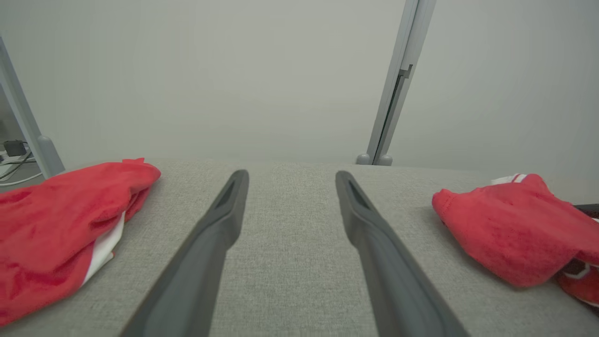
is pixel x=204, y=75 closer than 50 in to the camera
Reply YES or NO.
YES
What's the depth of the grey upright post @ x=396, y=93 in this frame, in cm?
Approximately 63 cm
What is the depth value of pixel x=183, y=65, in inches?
Approximately 22 in
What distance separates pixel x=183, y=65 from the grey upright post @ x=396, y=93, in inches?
Approximately 22 in
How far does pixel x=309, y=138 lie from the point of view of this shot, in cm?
Approximately 68 cm
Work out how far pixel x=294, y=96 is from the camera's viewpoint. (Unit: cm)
Approximately 61 cm
